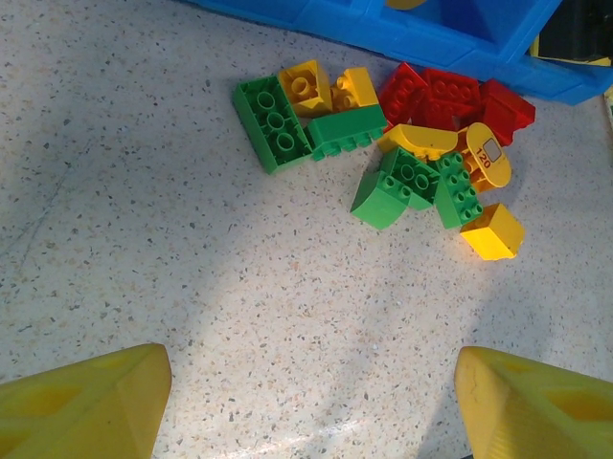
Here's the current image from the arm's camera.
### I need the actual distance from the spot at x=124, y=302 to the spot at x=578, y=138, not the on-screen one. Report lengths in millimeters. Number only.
530

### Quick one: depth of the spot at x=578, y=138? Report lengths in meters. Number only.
0.458

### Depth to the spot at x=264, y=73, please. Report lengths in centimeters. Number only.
28.8

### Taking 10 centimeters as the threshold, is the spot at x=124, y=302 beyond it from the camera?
yes

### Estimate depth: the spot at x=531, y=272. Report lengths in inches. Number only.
14.8

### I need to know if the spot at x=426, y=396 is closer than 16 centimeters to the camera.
no

